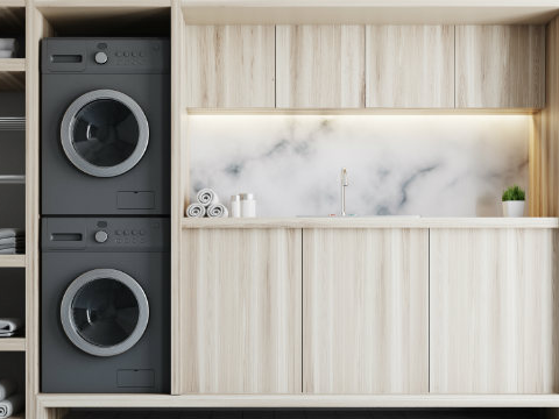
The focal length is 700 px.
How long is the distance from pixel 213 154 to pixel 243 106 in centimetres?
41

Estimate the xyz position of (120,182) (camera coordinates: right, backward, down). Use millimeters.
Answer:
(-687, -3011, -118)

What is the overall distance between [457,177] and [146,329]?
1.70 m

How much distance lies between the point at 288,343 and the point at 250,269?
0.36 m

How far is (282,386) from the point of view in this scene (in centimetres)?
302

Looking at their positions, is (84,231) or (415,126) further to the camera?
(415,126)

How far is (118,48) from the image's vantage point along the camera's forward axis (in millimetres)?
3024

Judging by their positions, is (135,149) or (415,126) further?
(415,126)

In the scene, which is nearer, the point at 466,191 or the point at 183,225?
the point at 183,225

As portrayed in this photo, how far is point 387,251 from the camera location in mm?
3043

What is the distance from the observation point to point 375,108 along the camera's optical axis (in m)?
3.26

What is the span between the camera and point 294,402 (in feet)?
9.84

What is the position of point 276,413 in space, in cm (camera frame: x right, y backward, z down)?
(-1, -345, 100)

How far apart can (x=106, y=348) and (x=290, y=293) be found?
2.68 feet

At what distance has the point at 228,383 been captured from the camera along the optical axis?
302 cm

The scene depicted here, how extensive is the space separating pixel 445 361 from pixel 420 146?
110 cm

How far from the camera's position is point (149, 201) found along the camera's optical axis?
118 inches

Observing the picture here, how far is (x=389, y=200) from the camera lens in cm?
355

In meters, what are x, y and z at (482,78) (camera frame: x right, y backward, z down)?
(0.93, -3.25, -0.60)

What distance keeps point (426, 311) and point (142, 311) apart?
1.22m

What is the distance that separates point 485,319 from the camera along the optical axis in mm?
3050
